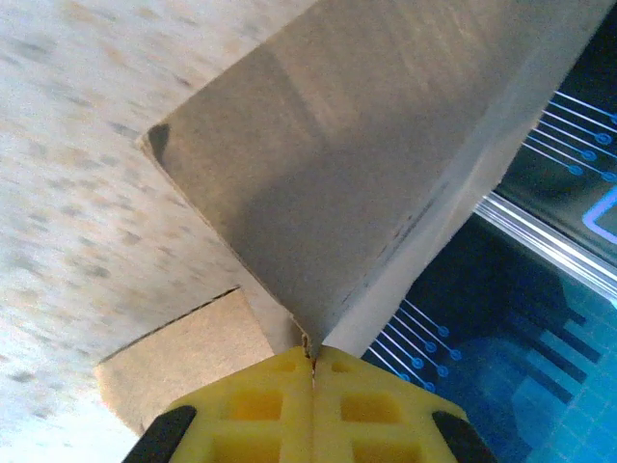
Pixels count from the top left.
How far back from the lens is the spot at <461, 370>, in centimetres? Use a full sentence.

The distance from the camera to the spot at <461, 370> is 63.8 centimetres.

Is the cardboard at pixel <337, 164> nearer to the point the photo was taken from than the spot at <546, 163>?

Yes

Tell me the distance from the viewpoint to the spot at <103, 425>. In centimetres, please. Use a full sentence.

The spot at <103, 425> has a depth from the camera of 15.0 centimetres.

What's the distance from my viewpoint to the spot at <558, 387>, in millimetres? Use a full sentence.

The distance between the lens and the spot at <558, 387> is 608 millimetres.

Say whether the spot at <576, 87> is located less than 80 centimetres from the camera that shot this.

Yes

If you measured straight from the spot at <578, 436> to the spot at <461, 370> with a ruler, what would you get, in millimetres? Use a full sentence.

The direct distance between the spot at <578, 436> and the spot at <461, 370> works out to 187 millimetres.

